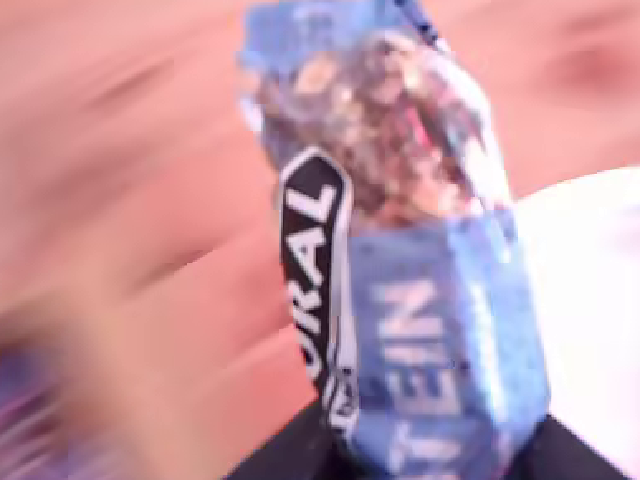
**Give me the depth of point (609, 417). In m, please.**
That's 0.306 m.

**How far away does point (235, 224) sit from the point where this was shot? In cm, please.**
Approximately 34.0 cm.

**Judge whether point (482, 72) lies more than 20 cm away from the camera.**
yes

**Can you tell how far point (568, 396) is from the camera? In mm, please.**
308 mm, roughly.

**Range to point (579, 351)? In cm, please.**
Roughly 31.5 cm from the viewpoint.

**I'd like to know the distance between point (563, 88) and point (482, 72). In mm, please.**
They're about 42 mm apart.

